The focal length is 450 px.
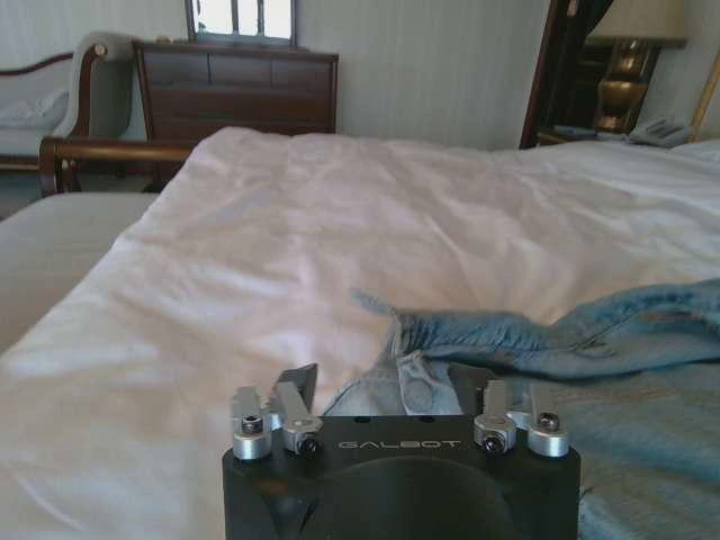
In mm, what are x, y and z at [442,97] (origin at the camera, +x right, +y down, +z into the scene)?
(622, -1365, 3398)

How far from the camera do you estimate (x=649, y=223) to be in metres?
0.793

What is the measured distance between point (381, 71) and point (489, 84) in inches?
33.88

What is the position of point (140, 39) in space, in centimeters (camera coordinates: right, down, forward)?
(-125.9, -133.6, 250.2)

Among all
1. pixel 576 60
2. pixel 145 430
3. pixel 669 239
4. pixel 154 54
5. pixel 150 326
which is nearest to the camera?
pixel 145 430

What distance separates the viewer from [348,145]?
4.169 feet

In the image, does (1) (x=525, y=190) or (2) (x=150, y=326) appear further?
(1) (x=525, y=190)

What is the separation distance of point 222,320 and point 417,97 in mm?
3299

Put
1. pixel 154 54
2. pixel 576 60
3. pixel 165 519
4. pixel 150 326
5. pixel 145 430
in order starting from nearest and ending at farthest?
1. pixel 165 519
2. pixel 145 430
3. pixel 150 326
4. pixel 154 54
5. pixel 576 60

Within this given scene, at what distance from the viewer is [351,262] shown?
20.76 inches

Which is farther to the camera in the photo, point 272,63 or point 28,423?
point 272,63

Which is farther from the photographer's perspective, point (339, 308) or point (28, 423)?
point (339, 308)

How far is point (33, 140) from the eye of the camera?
2374 mm

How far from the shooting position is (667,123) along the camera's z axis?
6.683 ft

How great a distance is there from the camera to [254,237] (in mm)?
603

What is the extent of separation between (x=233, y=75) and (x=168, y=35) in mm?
695

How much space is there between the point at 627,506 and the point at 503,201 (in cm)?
71.3

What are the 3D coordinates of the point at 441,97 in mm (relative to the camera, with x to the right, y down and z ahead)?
(614, -1364, 3396)

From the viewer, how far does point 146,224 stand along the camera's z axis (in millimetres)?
625

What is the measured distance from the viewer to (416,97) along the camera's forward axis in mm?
3364

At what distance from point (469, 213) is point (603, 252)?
0.228 metres

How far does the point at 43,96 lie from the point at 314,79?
60.66 inches

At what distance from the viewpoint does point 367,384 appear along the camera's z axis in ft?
0.918
